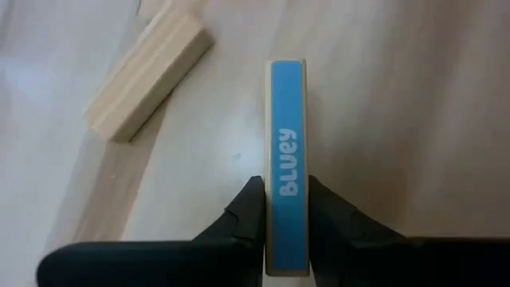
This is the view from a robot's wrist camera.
object width the tan wood bar = 28 millimetres.
the tan wood bar size along longest axis = 75 millimetres.
sensor-to-tan wood bar distance = 126 millimetres.
